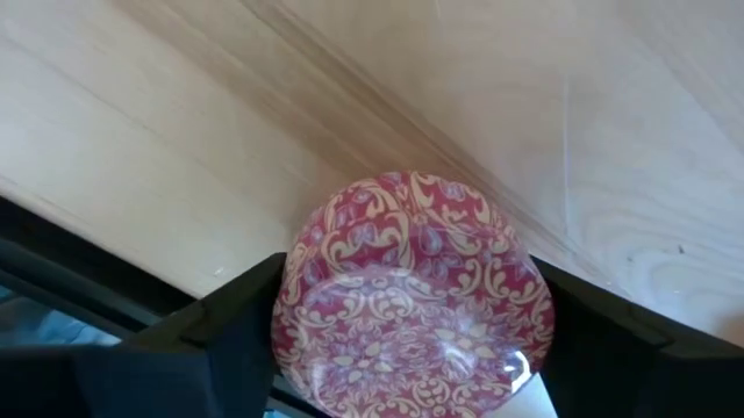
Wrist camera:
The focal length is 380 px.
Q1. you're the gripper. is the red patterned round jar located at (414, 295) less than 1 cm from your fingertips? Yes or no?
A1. no

